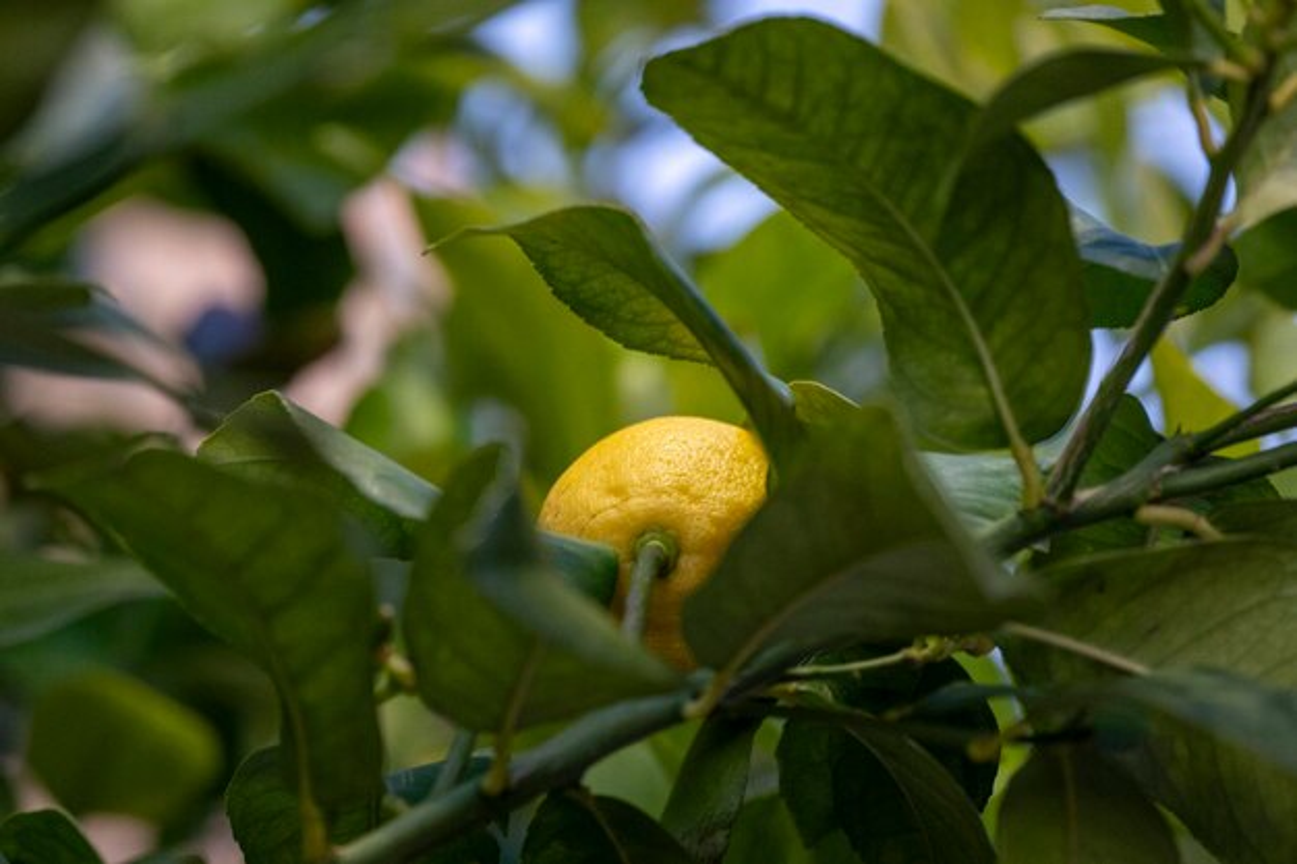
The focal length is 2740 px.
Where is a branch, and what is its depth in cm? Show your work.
Position in the image: (1163, 295)
Edge pixels: (1055, 506), (1271, 54)
Apparent size = √((1271 − 1055)² + (506 − 54)²) = 501 px
True size ≈ 11.7 cm
Distance = focal length × true size ÷ apparent size = 2740 × 11.7 ÷ 501 = 64.0 cm
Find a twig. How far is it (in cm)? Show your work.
Position in the image: (1076, 647)
Edge pixels: (1003, 624), (1148, 672)
Apparent size = √((1148 − 1003)² + (672 − 624)²) = 153 px
True size ≈ 3.7 cm
Distance = focal length × true size ÷ apparent size = 2740 × 3.7 ÷ 153 = 66.3 cm
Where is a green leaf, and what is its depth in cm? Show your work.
Position in the image: (906, 218)
Edge pixels: (732, 36), (1076, 405)
Apparent size = √((1076 − 732)² + (405 − 36)²) = 504 px
True size ≈ 12.1 cm
Distance = focal length × true size ÷ apparent size = 2740 × 12.1 ÷ 504 = 65.8 cm
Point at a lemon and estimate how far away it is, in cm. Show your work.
Position in the image: (661, 500)
Edge pixels: (620, 614), (699, 417)
Apparent size = √((699 − 620)² + (614 − 417)²) = 212 px
True size ≈ 5.6 cm
Distance = focal length × true size ÷ apparent size = 2740 × 5.6 ÷ 212 = 72.4 cm
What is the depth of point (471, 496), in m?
0.62
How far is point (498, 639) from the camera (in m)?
0.60
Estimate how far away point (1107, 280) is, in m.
0.73
